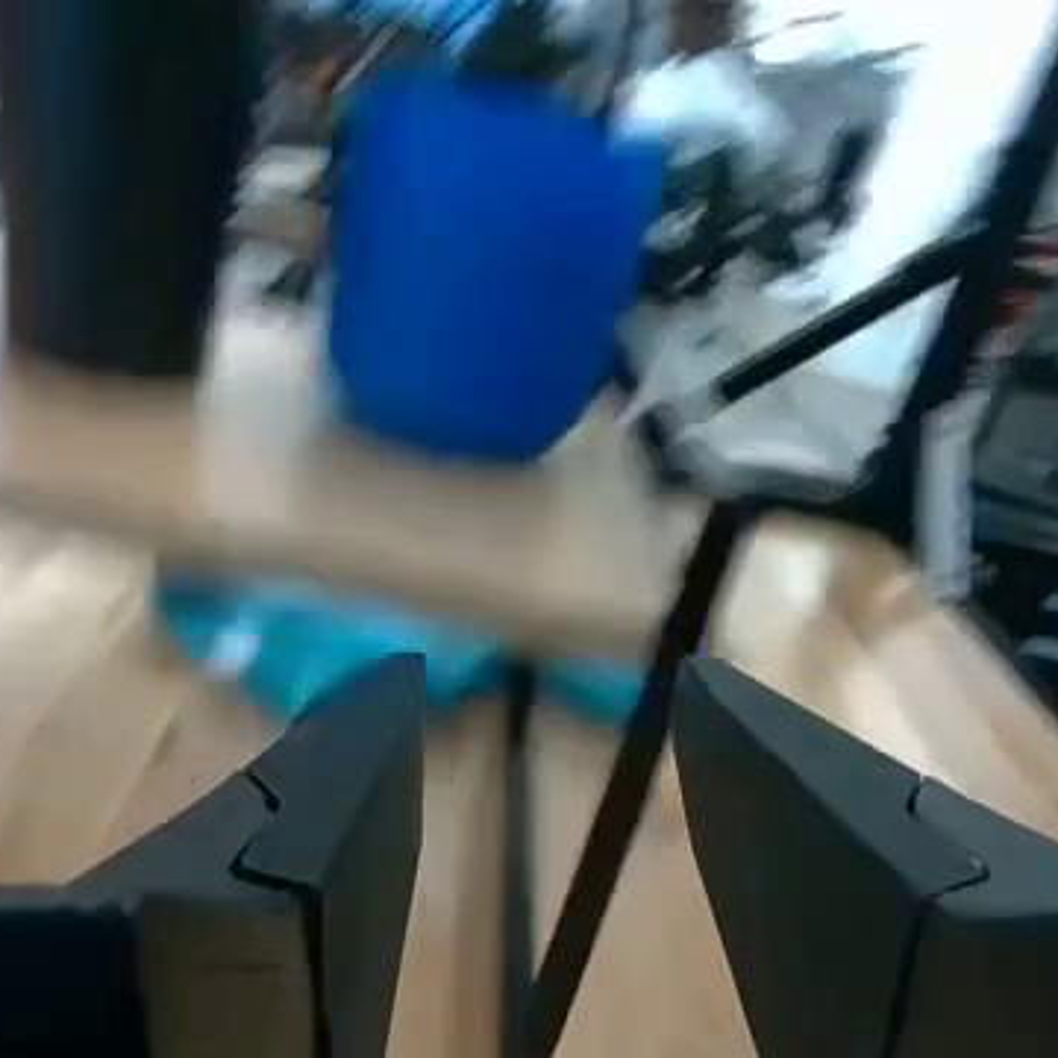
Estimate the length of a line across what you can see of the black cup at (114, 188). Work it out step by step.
Physical size ≈ 5.6 cm
Edges: (4, 188), (233, 188)
Size in the image = 233 - 4 = 229 px
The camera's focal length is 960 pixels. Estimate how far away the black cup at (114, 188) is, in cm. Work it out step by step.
Depth = focal length · physical size / size in the image = 960 · 5.6 / 229 = 23.5 cm
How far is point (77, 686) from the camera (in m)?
0.36
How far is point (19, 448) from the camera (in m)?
0.20
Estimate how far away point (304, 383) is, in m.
0.29
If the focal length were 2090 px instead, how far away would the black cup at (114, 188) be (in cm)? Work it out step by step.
Depth = focal length · physical size / size in the image = 2090 · 5.6 / 229 = 51.1 cm
